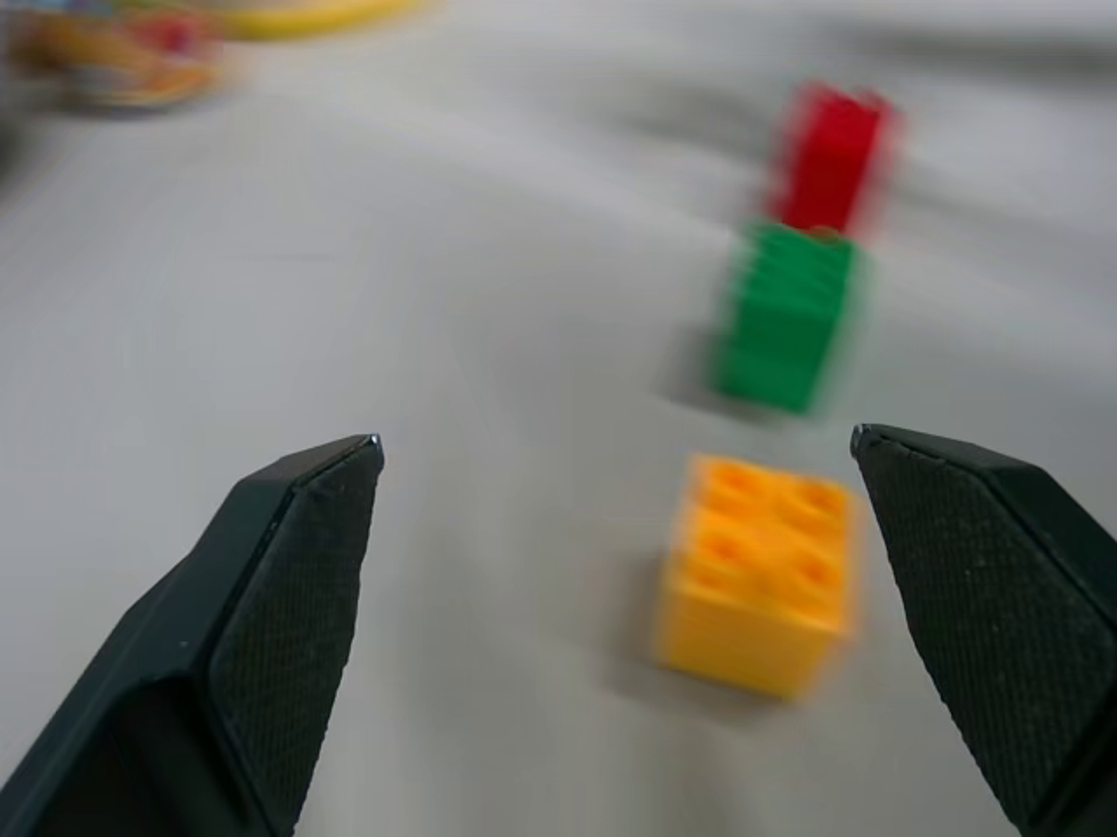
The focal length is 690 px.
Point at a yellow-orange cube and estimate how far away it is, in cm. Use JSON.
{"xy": [761, 571], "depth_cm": 12.1}
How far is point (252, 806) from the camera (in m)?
0.06
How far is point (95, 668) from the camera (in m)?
0.06
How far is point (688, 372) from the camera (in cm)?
19.4
